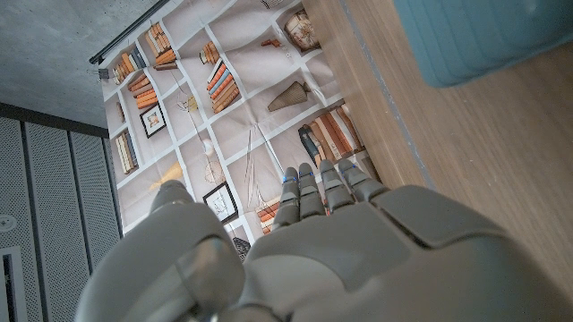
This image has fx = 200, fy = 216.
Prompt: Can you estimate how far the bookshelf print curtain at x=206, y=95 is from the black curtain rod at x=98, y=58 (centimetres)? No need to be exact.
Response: ~68 cm

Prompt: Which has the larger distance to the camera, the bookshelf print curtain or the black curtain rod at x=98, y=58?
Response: the black curtain rod

